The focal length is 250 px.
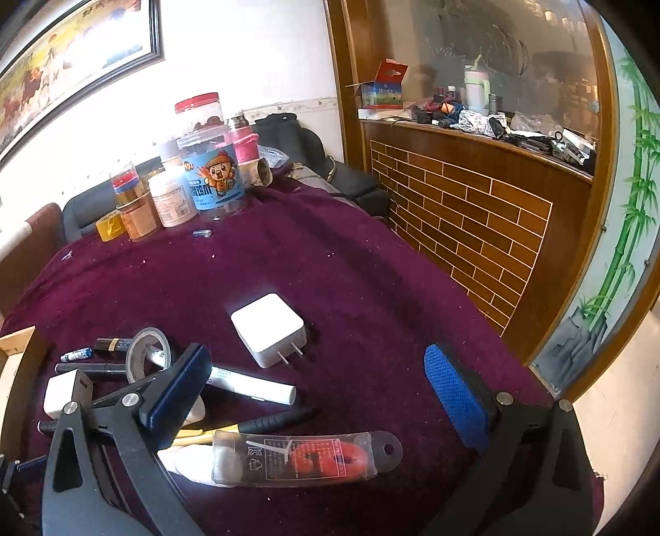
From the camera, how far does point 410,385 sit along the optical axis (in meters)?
0.154

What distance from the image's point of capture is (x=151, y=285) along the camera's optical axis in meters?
0.289

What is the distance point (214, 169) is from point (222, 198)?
0.178ft

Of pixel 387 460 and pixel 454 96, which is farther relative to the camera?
pixel 454 96

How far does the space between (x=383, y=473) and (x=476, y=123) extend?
83.0 cm

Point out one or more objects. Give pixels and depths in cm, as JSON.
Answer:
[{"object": "brick-pattern wooden counter", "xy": [474, 215], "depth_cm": 68.4}]

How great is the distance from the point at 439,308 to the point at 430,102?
3.162ft

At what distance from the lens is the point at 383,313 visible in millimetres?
211

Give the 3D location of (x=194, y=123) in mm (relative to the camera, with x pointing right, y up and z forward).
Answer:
(-205, 246, 338)

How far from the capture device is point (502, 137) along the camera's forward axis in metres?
0.505

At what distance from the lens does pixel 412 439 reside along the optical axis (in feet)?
0.403

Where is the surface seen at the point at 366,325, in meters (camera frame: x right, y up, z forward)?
(0.041, -0.045, 0.203)

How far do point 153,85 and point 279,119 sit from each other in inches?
36.04

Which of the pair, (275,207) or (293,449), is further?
(275,207)

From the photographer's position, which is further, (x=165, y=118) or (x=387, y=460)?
(x=165, y=118)

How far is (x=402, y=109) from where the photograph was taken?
97.9 cm

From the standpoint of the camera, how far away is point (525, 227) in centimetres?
52.4

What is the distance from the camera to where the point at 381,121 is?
0.958m
